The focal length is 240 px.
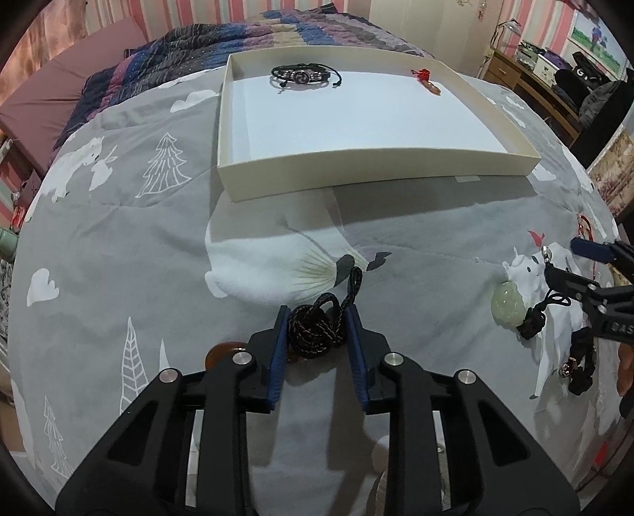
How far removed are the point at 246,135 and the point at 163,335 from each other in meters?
0.168

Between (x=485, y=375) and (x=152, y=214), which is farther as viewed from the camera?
(x=152, y=214)

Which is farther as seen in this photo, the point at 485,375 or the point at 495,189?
the point at 495,189

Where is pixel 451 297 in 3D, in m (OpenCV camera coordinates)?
(0.084, 0.028, 0.135)

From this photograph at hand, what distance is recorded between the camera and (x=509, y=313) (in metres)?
0.129

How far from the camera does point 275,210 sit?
15.5cm

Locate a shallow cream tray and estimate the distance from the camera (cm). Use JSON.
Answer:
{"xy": [356, 167], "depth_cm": 15.1}

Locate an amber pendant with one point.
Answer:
(222,351)

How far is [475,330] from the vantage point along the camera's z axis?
0.412ft

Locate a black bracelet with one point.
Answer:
(302, 75)

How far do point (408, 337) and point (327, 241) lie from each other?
7.4cm

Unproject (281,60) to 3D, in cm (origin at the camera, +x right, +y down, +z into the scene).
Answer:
(-4.6, -25.2, 24.5)

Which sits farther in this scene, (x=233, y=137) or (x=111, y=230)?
(x=233, y=137)

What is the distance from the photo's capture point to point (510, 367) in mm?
114

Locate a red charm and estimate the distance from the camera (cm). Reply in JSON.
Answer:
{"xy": [424, 79], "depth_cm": 27.2}

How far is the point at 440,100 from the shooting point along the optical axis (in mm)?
254

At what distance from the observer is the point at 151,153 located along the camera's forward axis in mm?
179

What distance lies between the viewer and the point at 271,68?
0.817 ft

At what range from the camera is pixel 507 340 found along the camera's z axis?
0.122 m

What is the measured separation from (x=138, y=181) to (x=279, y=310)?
16.9cm

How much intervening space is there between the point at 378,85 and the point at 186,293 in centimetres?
30.9
